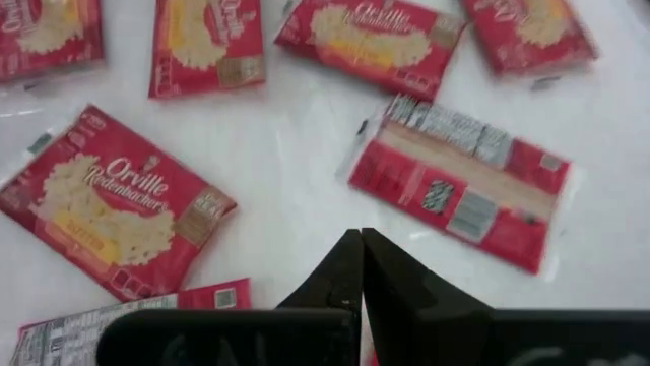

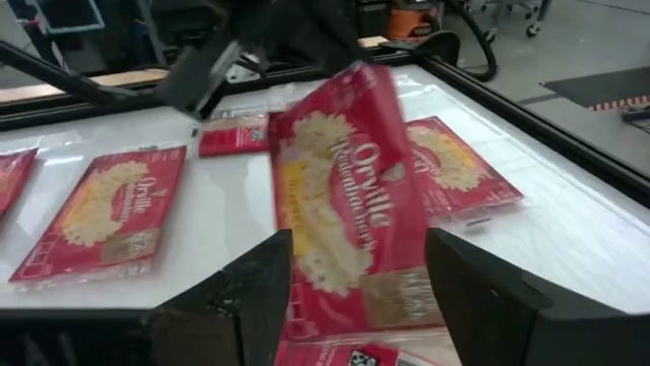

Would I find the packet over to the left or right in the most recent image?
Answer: right
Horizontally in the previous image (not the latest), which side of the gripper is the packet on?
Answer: left
